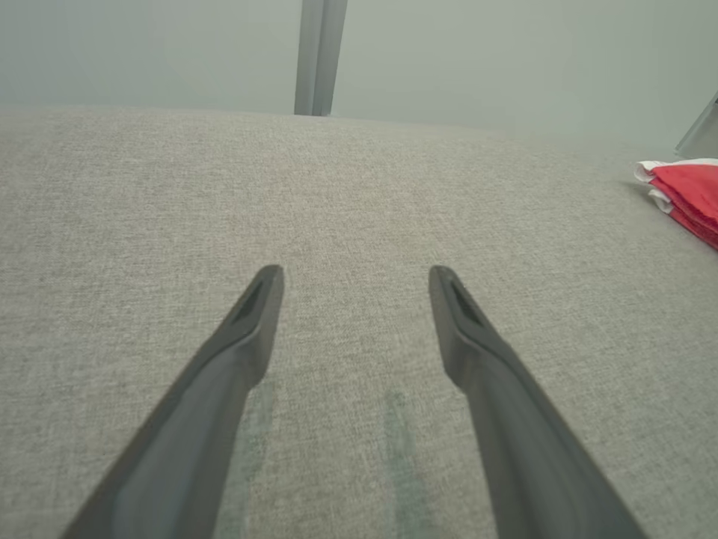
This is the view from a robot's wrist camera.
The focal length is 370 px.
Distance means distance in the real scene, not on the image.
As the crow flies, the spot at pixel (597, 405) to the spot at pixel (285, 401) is 0.125 metres.
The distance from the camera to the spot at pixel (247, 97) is 0.563 metres.
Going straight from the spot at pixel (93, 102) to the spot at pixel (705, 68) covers 1.199 metres.
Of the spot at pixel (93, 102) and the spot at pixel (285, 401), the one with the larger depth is the spot at pixel (93, 102).
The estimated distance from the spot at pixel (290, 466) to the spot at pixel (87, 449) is 0.059 metres.
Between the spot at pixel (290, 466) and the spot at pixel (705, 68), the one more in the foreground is the spot at pixel (290, 466).
